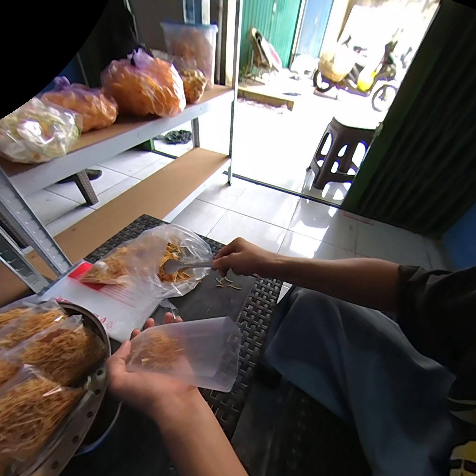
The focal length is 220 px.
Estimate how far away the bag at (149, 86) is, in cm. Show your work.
Endpoints: (101, 83), (183, 84)
Actual size ≈ 28.6 cm
Apparent size = √((183 − 101)² + (84 − 83)²) = 82 px
Distance = focal length × actual size ÷ apparent size = 220 × 28.6 ÷ 82 = 76.7 cm
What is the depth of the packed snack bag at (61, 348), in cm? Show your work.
Endpoints: (0, 386), (103, 327)
Actual size ≈ 17.6 cm
Apparent size = √((103 − 0)² + (386 − 327)²) = 119 px
Distance = focal length × actual size ÷ apparent size = 220 × 17.6 ÷ 119 = 32.5 cm
